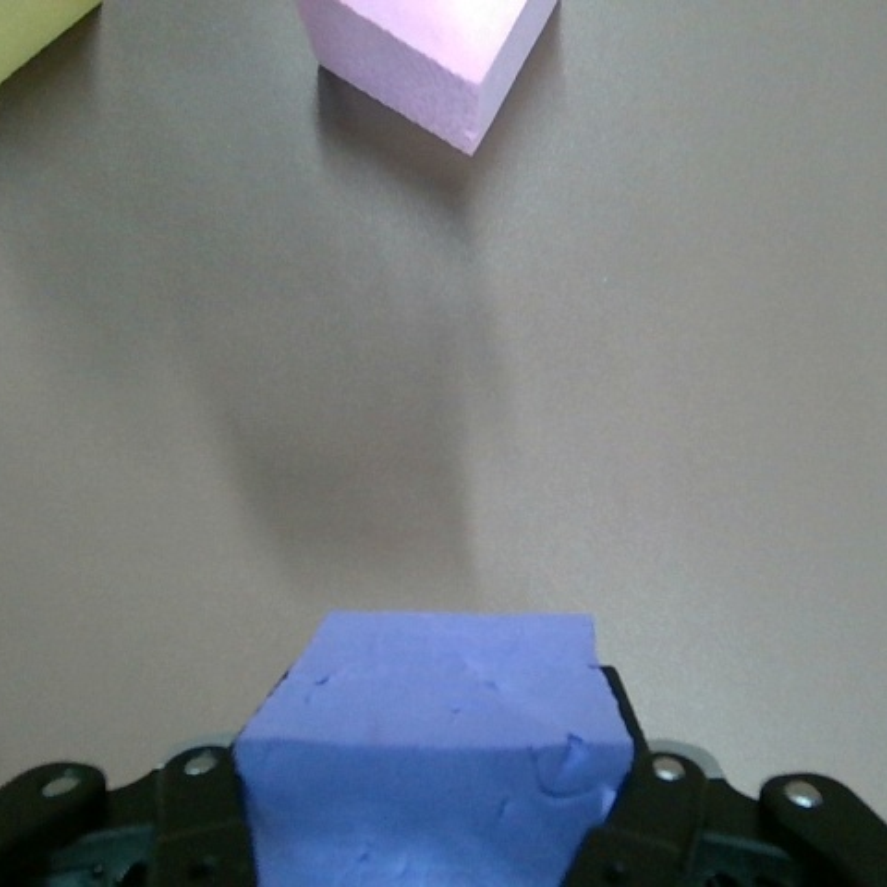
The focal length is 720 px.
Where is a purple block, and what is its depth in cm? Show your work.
Location: (429, 749)
Edge pixels: (235, 750), (632, 750)
Size in pixels = 632 - 235 = 397 px
True size ~ 6.5 cm
Distance from the camera = focal length * true size / size in pixels = 720 * 6.5 / 397 = 11.8 cm
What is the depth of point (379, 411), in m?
0.25
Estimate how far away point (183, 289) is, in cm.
24.3
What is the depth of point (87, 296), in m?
0.24
